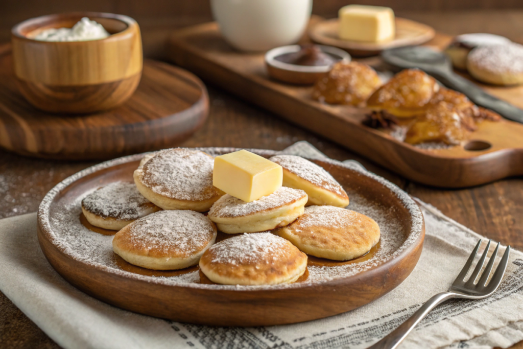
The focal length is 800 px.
How wide does the hand have to open to take the small wooden bowl at <77, 64> in m?
Answer: 0.100 m
What's the grasp width for the butter block at <246, 175> in m?
Answer: 0.029 m
What's farther from the viewpoint: the star anise at <380, 120> or the round wooden coaster at <371, 48>?
Answer: the round wooden coaster
